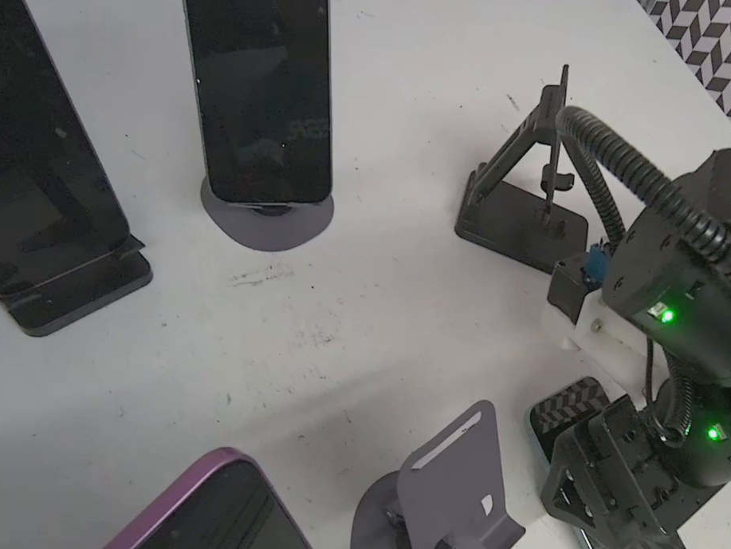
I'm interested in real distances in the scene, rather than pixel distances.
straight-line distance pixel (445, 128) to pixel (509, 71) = 13.1 centimetres
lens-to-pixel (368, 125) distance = 49.7 centimetres
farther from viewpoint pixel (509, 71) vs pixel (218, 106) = Pixel (509, 71)
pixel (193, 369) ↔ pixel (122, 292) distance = 6.3 centimetres
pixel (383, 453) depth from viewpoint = 33.3 centimetres
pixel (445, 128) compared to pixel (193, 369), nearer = Pixel (193, 369)
